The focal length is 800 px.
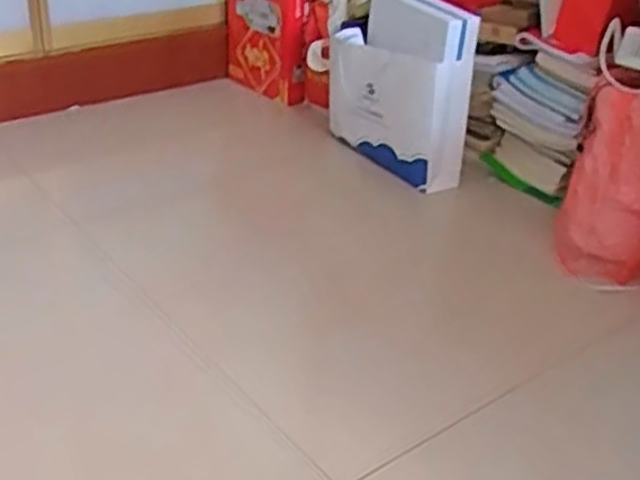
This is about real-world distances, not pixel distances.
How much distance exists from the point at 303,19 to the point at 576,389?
1041 mm

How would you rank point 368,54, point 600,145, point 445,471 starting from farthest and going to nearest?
point 368,54 → point 600,145 → point 445,471

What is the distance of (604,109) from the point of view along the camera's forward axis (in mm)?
1297

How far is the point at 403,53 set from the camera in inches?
58.32

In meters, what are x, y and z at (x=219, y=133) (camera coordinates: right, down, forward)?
(-0.228, -0.244, 1.808)

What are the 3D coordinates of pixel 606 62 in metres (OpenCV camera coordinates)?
(0.479, -0.298, 1.349)

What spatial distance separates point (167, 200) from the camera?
1780 mm

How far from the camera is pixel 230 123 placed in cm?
180.9

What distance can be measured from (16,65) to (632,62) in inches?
44.04

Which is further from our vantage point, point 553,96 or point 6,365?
point 553,96

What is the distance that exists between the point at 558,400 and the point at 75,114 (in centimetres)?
109.1

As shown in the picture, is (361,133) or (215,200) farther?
(215,200)

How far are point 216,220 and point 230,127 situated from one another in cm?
21.7

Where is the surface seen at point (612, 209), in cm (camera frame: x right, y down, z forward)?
(46.6, -4.9, 130.3)

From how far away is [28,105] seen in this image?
1.566 m

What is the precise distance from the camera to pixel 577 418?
3.752ft

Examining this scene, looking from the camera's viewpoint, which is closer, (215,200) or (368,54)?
(368,54)

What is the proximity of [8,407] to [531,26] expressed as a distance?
1195mm

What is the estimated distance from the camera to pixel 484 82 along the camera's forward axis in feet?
5.255

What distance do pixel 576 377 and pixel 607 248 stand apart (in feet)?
0.796

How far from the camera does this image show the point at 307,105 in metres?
1.870

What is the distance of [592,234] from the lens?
1321 millimetres

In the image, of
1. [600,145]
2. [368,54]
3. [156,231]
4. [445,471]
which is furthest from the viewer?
[156,231]
